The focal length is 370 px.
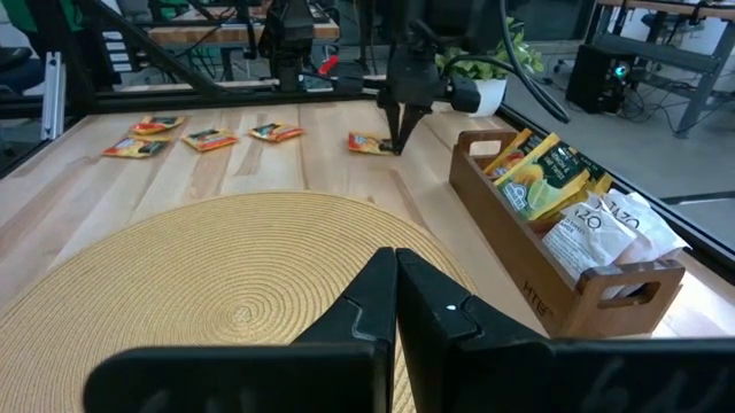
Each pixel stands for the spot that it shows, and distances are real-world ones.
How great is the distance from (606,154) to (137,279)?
121.56 inches

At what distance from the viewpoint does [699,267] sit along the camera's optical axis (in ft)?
1.123

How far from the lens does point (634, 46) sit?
307.7 centimetres

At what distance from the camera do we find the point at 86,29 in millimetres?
636

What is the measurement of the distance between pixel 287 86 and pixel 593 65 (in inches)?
138.02

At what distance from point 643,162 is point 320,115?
9.154 feet

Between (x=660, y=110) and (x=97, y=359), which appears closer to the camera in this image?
(x=97, y=359)

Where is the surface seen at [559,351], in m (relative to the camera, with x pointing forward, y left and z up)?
(0.035, -0.018, -0.014)

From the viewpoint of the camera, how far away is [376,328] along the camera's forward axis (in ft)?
0.203

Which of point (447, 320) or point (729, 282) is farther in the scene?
point (729, 282)

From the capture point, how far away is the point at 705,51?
287.4 cm

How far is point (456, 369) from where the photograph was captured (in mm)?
56

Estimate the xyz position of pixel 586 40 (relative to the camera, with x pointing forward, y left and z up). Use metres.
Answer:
(3.414, -2.039, 1.530)

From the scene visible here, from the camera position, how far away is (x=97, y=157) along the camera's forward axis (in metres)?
0.526

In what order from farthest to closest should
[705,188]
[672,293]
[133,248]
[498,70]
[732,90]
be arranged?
1. [732,90]
2. [705,188]
3. [498,70]
4. [133,248]
5. [672,293]

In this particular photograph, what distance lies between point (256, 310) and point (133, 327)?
0.092 m

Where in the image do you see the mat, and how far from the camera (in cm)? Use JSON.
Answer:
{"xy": [218, 286], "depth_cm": 32.0}

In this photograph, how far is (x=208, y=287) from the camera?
32.0cm

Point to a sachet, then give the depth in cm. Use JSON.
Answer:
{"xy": [370, 145], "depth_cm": 56.1}
